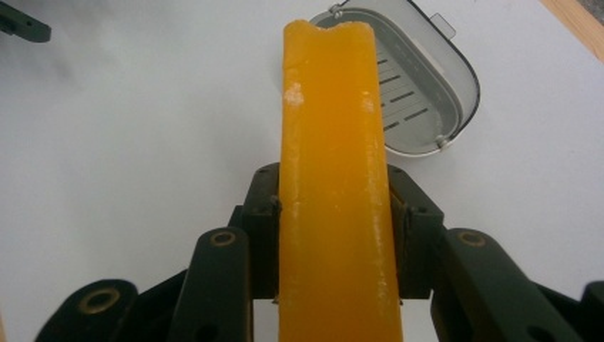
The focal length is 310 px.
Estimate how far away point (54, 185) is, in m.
0.227
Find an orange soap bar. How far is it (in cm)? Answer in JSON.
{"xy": [334, 178], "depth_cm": 8.4}
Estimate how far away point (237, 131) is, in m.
0.241
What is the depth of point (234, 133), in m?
0.241
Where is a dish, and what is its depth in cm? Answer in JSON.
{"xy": [420, 93], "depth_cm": 22.2}
